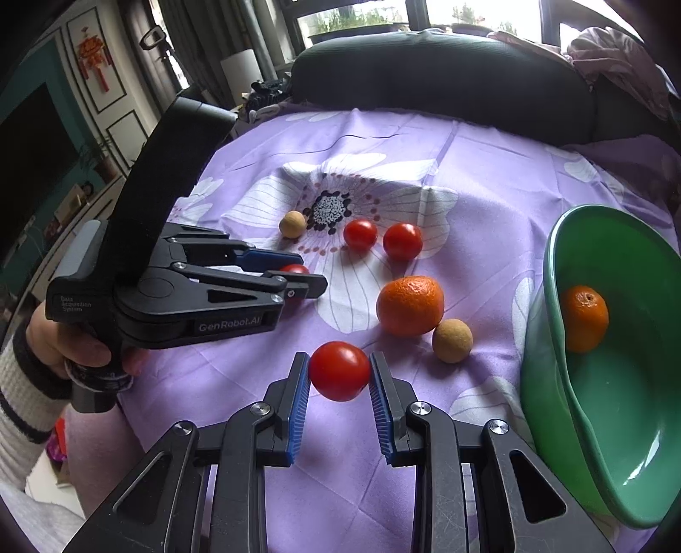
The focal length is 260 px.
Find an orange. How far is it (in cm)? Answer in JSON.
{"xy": [410, 304], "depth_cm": 14.5}
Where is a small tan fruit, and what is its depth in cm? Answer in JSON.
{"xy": [452, 337], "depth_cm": 14.0}
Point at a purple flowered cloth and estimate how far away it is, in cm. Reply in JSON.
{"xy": [485, 195], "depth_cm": 19.8}
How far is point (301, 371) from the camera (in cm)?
10.6
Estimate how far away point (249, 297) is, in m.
0.126
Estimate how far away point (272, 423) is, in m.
0.078
